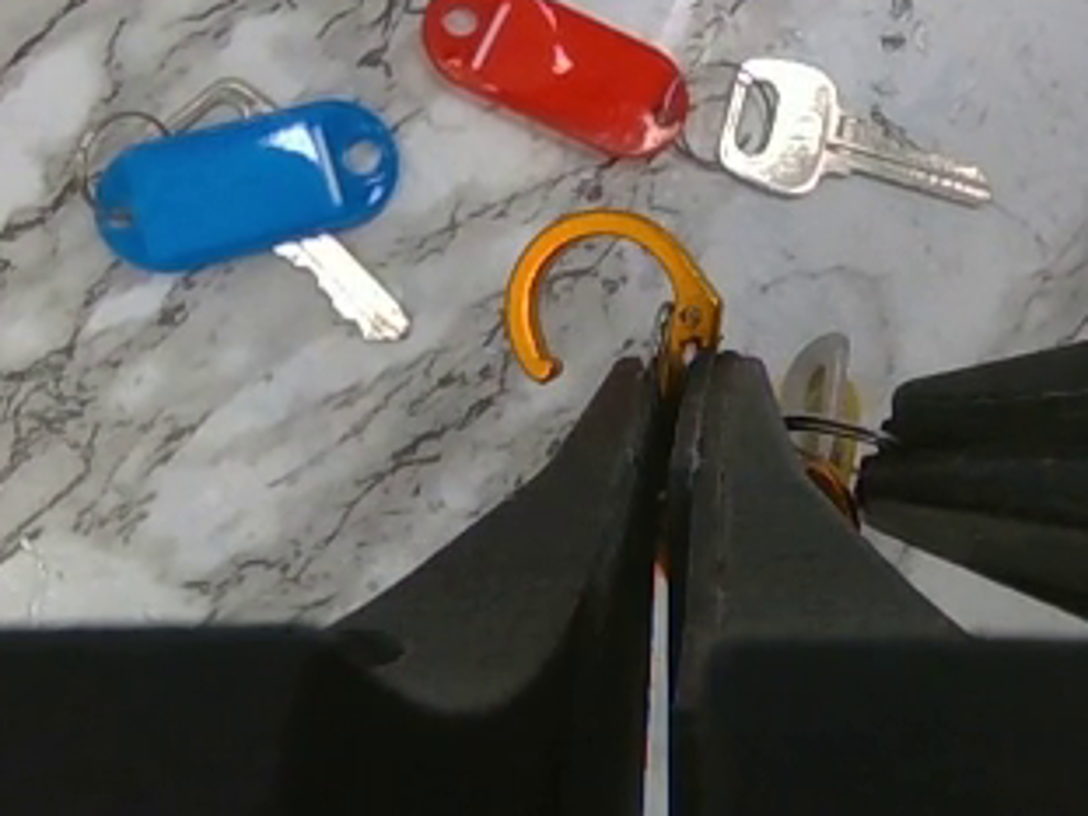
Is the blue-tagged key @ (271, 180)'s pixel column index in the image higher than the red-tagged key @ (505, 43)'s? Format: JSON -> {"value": "no"}
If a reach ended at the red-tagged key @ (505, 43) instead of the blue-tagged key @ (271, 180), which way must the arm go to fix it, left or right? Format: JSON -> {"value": "left"}
